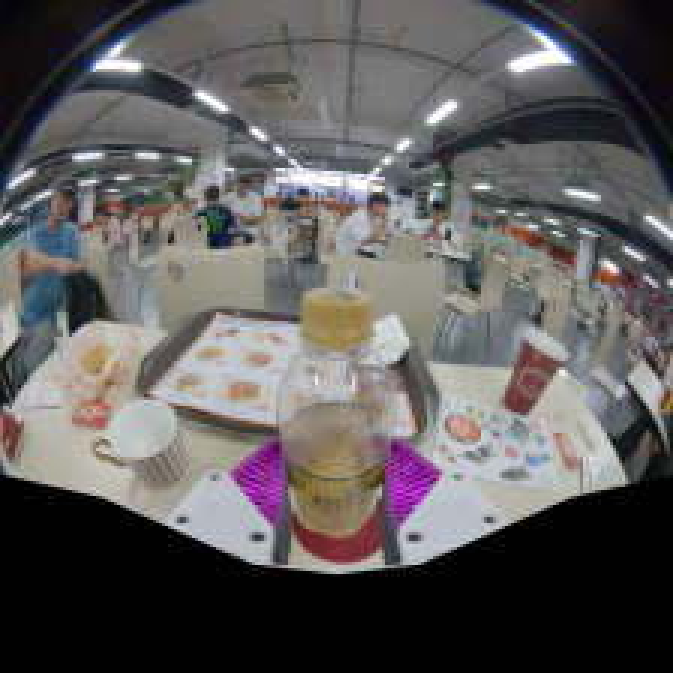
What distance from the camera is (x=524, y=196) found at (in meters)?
5.361

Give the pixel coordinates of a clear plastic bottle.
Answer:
(334, 422)

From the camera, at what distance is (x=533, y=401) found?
32.6 cm

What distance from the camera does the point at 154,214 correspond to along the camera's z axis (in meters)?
4.826

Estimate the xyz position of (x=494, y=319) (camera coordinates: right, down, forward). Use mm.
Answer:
(2116, -205, 3109)

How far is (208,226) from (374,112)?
4.430 m

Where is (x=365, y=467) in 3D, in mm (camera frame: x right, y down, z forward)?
(11, 53, 96)

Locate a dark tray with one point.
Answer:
[181, 331]

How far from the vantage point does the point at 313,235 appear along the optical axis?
3.895 m

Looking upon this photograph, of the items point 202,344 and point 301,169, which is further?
point 301,169

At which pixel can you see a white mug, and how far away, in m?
[142, 443], 0.205 m

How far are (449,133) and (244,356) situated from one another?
6.611 m

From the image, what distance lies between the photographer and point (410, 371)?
39.1 cm

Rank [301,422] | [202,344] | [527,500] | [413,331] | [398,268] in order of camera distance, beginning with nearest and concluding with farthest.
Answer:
[301,422] < [527,500] < [202,344] < [398,268] < [413,331]

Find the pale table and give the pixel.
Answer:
[527,497]

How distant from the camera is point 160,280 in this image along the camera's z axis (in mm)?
625

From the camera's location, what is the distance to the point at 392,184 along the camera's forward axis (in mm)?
6607

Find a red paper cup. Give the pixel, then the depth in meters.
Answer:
[533,377], 0.311 meters

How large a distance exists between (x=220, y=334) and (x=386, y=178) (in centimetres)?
774.9

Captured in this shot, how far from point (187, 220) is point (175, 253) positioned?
57.93 inches

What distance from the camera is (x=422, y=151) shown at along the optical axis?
5773 mm

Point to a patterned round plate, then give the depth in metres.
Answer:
(461,428), 0.318 metres

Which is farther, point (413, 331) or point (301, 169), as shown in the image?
point (301, 169)
